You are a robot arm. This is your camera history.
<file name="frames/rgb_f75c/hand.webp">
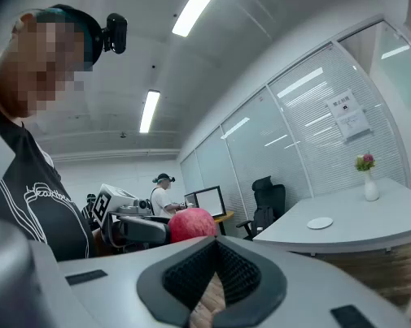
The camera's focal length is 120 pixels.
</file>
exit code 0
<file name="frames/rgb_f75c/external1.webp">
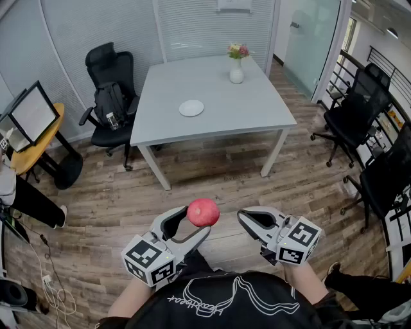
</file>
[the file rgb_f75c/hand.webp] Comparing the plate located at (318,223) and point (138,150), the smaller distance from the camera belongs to the plate located at (318,223).
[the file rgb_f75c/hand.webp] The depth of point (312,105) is 1083 millimeters.
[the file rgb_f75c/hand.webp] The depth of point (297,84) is 1197 millimeters.
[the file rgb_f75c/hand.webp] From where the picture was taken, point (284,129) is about 1403 millimeters away.
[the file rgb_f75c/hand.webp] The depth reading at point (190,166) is 3626 millimeters.
